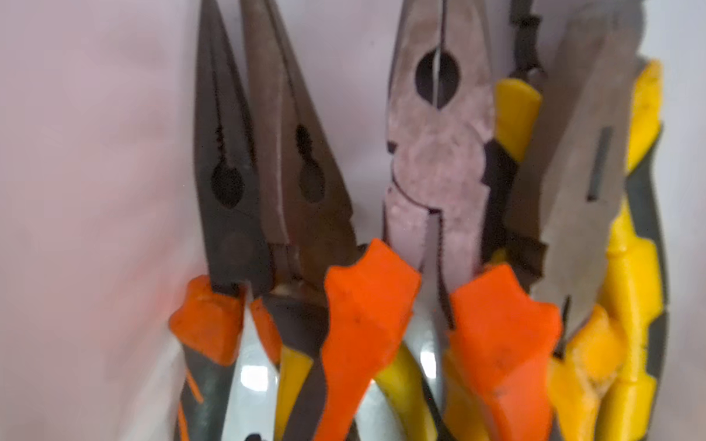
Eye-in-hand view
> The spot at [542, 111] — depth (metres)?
0.081 m
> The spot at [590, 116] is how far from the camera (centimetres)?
7.7 cm
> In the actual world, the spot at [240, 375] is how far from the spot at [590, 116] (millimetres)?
115 mm
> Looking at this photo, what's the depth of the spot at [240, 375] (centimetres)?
12.6 cm
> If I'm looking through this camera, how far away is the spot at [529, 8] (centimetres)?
8.5 cm
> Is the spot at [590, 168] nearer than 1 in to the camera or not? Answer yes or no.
No
